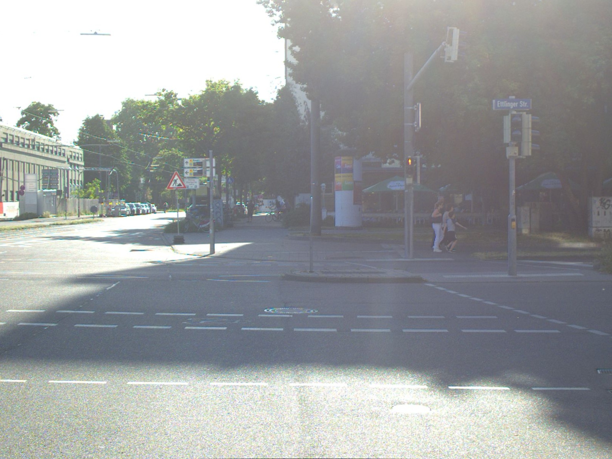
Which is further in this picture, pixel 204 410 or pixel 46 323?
pixel 46 323

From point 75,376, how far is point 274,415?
274cm

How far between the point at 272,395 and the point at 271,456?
2492 millimetres

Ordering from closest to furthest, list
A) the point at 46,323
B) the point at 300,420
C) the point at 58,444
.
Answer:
the point at 58,444 < the point at 300,420 < the point at 46,323

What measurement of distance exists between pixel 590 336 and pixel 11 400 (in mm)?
8148

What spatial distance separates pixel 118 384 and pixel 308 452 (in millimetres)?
3430

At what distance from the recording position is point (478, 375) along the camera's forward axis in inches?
491

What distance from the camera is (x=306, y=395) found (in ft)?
35.8

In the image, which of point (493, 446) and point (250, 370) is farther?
point (250, 370)

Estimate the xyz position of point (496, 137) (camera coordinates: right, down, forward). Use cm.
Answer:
(640, -309, 4412)

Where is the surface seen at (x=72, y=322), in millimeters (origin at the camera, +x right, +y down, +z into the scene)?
(-3016, 1193, 16919)

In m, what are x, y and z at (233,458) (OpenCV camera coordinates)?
(-0.45, 1.42, 8.22)

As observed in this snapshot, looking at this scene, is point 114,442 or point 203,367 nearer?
point 114,442

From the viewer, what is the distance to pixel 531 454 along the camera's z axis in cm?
848

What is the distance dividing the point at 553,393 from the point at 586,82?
3299cm

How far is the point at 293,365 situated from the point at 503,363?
2179 mm

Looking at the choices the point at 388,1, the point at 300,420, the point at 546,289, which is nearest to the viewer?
the point at 300,420

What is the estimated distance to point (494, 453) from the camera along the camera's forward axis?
850 cm

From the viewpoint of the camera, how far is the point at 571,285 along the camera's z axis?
2344 centimetres

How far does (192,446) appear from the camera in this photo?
8.64 m

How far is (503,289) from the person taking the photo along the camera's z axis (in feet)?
74.9

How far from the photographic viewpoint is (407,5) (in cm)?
4683

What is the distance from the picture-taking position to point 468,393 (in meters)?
11.3
